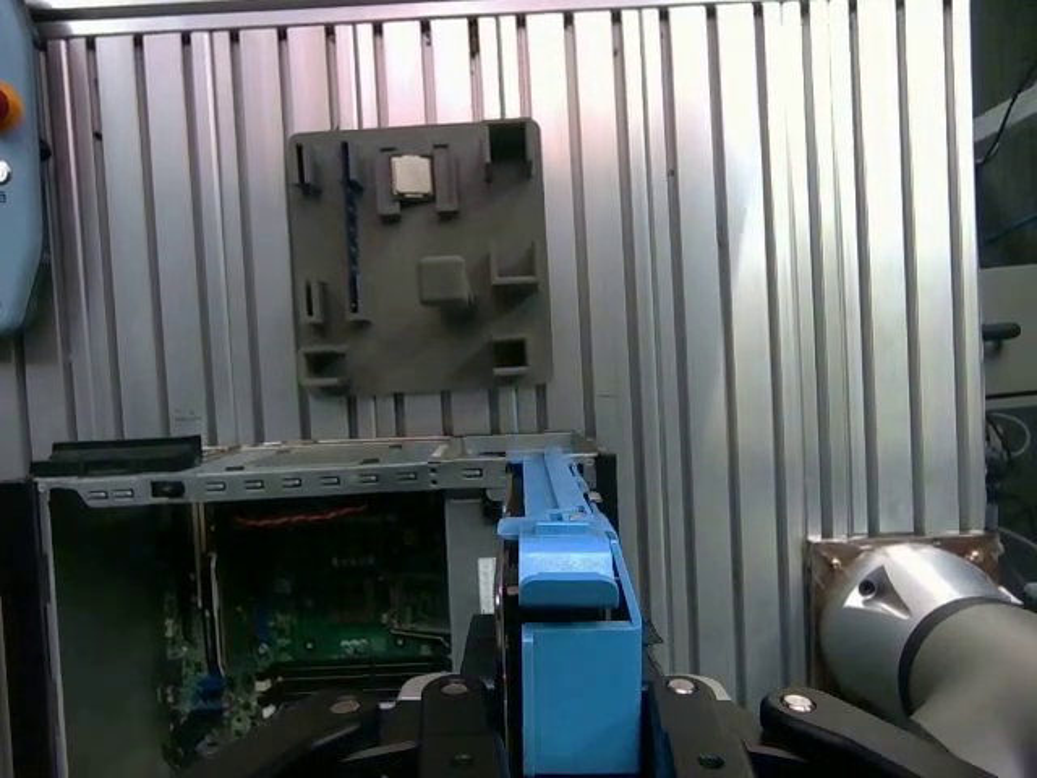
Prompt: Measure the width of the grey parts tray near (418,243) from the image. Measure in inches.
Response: The physical width of the grey parts tray near (418,243) comes out to 8.2 inches.

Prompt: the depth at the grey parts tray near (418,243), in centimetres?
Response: The grey parts tray near (418,243) is at a depth of 53.1 centimetres.

